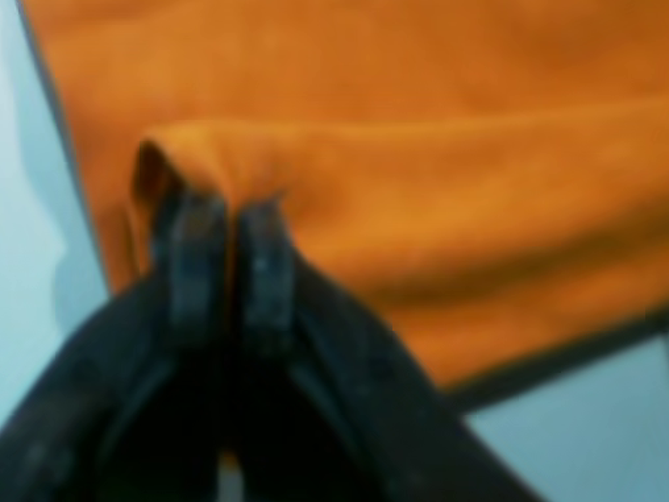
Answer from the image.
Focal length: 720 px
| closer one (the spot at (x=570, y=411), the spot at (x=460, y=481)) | The spot at (x=460, y=481) |
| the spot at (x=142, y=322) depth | 3.4 inches |
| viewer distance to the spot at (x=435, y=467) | 2.7 inches |
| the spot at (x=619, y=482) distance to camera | 6.9 inches |
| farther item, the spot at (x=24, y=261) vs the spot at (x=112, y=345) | The spot at (x=24, y=261) |
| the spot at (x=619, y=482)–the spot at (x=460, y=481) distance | 5.0 inches |
